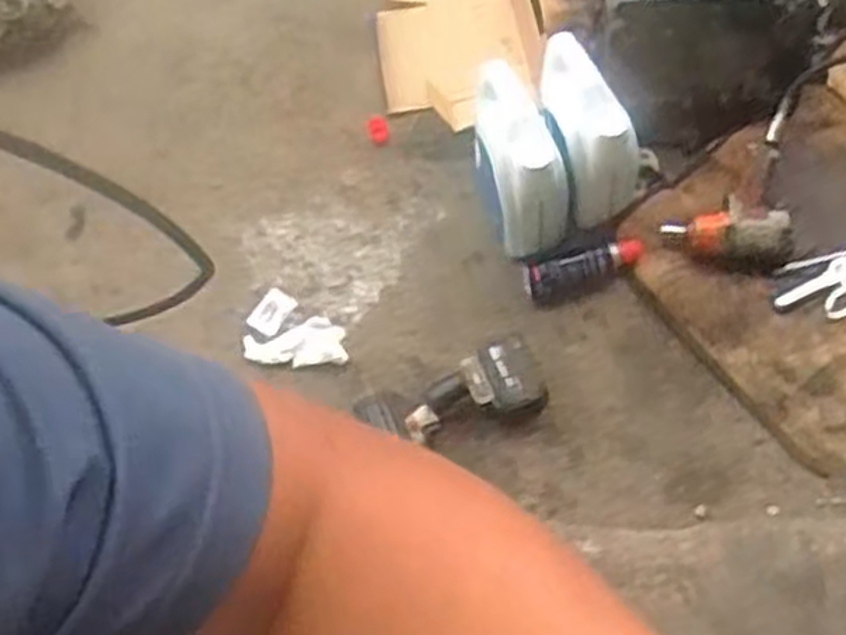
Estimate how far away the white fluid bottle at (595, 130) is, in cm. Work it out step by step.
Edges: (561, 31), (613, 218)
Actual size: about 29.1 cm
Size in the image = sqrt((613 - 561)^2 + (218 - 31)^2) = 194 px
Focal length: about 990 px
Distance from the camera = focal length * actual size / size in the image = 990 * 29.1 / 194 = 148.5 cm
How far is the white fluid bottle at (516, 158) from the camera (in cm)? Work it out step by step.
Edges: (486, 62), (547, 251)
Actual size: about 30.3 cm
Size in the image = sqrt((547 - 486)^2 + (251 - 62)^2) = 199 px
Distance from the camera = focal length * actual size / size in the image = 990 * 30.3 / 199 = 150.7 cm
